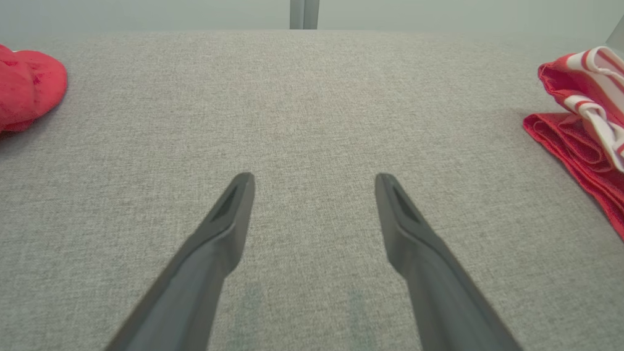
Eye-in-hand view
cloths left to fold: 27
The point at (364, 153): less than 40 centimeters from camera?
Yes.

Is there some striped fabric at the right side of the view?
Yes, there is red and white striped fabric at the right side.

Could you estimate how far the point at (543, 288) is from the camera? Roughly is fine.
About 16 centimeters.

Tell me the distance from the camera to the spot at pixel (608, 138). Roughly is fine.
About 19 centimeters.

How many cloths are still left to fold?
There are 27 cloths left to fold.

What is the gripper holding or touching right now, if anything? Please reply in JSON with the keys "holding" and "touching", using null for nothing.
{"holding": null, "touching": null}

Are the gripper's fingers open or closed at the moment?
The gripper is open, with a clear gap between its fingers.

